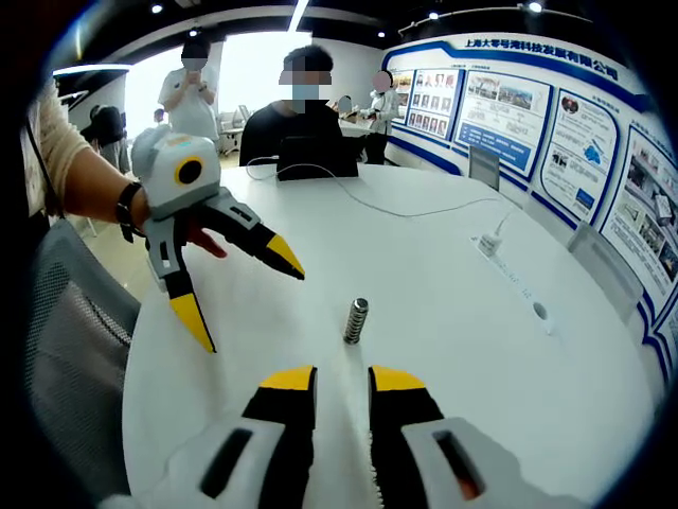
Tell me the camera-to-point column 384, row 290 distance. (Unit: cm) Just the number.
27.7
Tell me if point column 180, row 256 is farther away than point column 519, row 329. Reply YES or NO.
NO
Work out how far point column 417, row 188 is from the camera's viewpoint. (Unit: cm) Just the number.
61.3
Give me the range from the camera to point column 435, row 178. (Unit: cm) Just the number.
74.5
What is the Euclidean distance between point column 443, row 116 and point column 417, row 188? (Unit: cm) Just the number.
258.9
